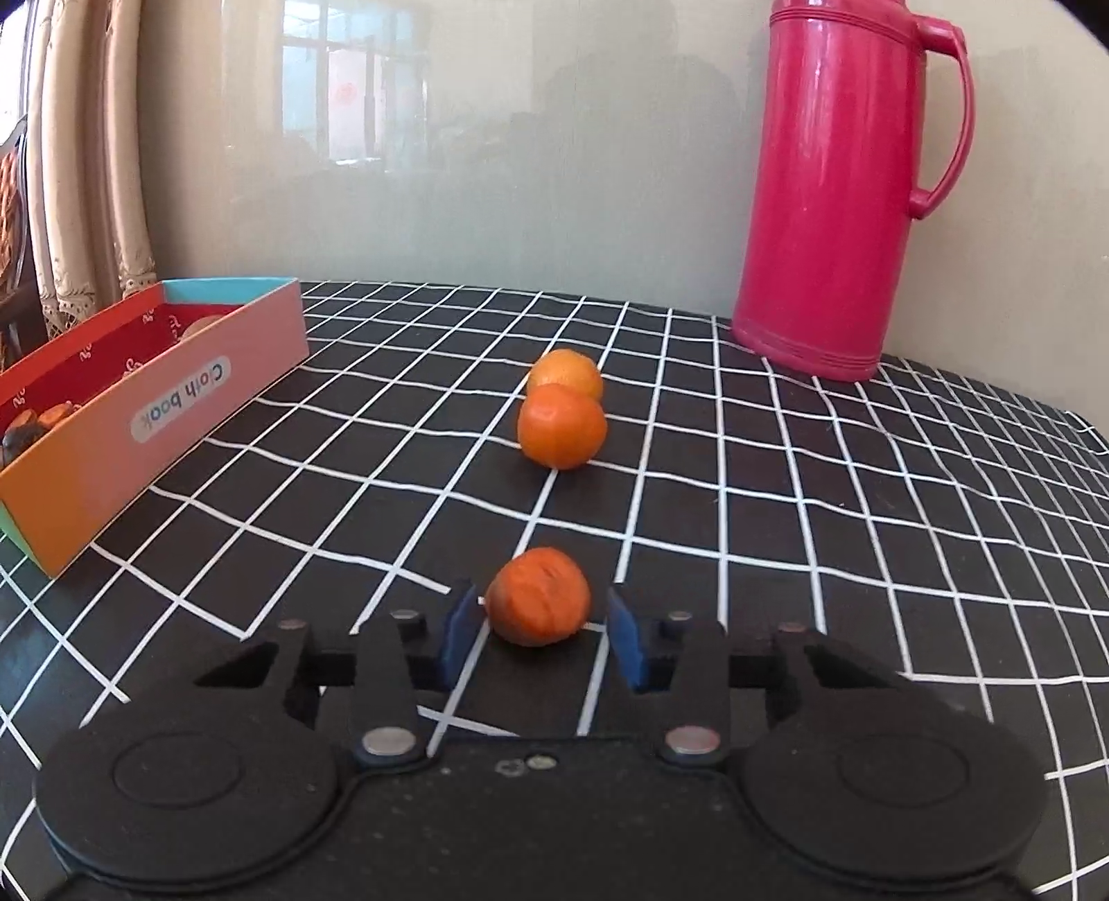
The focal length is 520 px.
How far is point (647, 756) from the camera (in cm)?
5.4
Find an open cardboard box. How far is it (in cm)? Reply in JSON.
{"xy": [172, 409], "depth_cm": 21.2}
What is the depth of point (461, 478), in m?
0.22
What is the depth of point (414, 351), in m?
0.33
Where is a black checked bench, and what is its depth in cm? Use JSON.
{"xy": [797, 500], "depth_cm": 21.8}
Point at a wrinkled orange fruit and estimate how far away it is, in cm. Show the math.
Pixel: (538, 597)
Edges: (489, 623), (583, 575)
Span in pixels = √((583 - 489)² + (623 - 575)²) = 106 px
Actual span ≈ 3.2 cm
Distance = focal length · actual span / span in pixels = 520 · 3.2 / 106 = 15.7 cm
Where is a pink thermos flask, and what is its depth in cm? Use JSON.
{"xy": [839, 188], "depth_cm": 27.0}
